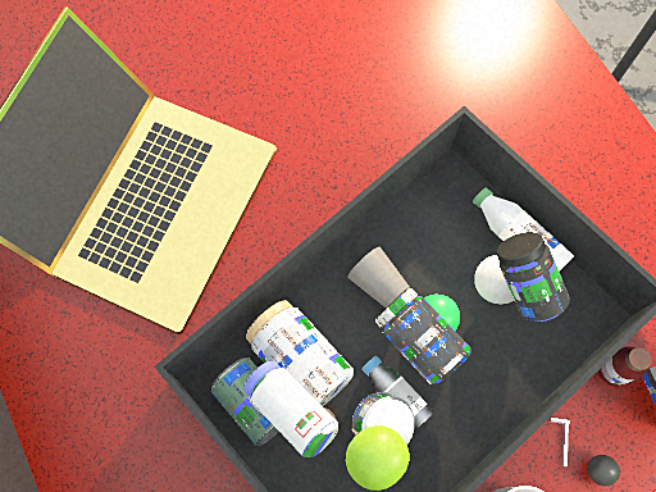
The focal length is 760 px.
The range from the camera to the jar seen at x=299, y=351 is 104.9 centimetres.
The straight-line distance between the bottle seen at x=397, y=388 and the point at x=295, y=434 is 19.0 centimetres.
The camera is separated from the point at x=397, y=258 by 120.6 centimetres.
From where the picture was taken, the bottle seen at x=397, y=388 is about 109.7 centimetres away.
